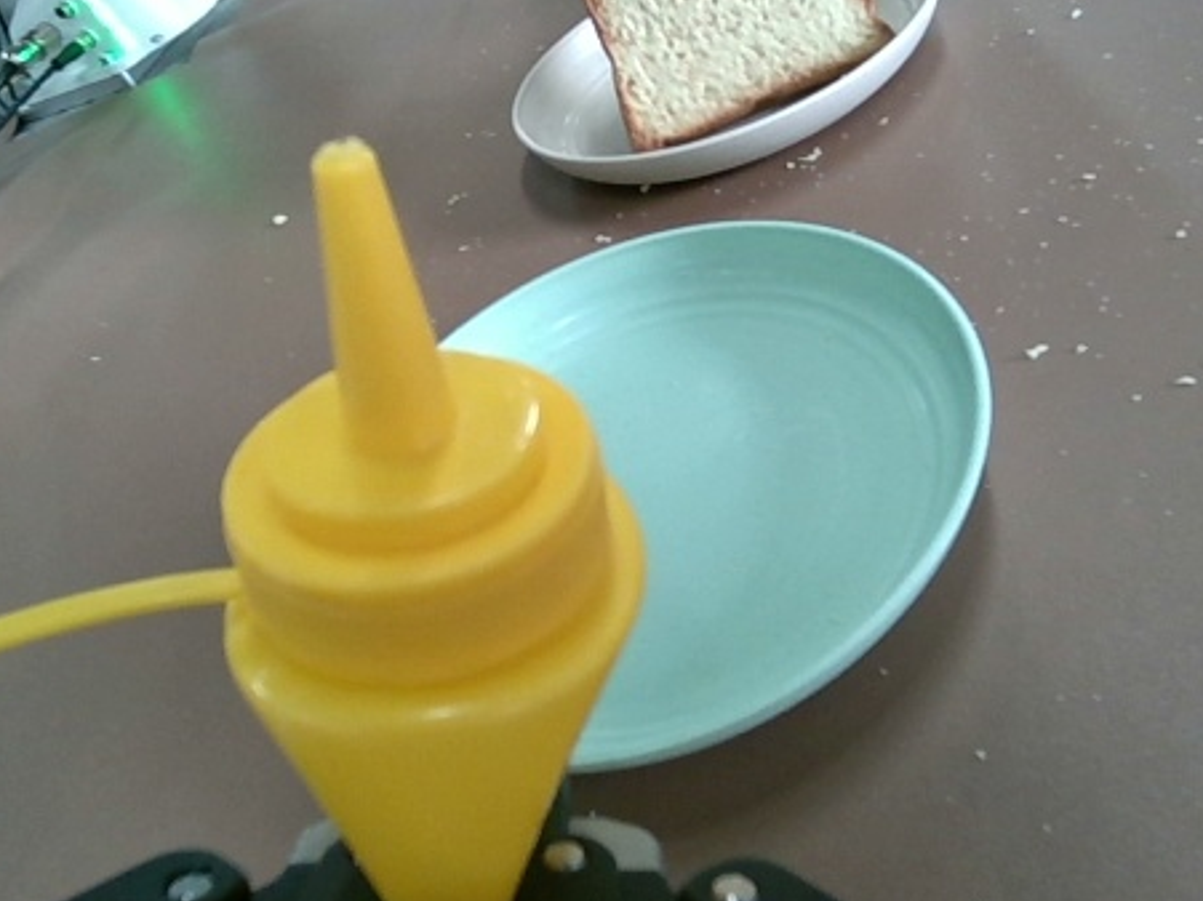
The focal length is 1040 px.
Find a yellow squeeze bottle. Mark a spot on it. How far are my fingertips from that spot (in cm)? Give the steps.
Where the fingertips would meet: at (501, 782), depth ≈ 16.4 cm
Yellow squeeze bottle: at (436, 537), depth ≈ 8.8 cm
Ahead = object depth − fingertip depth = 8.8 − 16.4 = -7.6 cm
Right of the fingertips ≈ -0.1 cm
Down from the fingertips ≈ -4.9 cm
Distance = √(ahead² + right² + down²) = √((-7.6)² + (-0.1)² + (-4.9)²) = 9.0 cm
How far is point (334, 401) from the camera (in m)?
0.10
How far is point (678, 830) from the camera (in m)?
0.23
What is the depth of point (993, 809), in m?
0.21
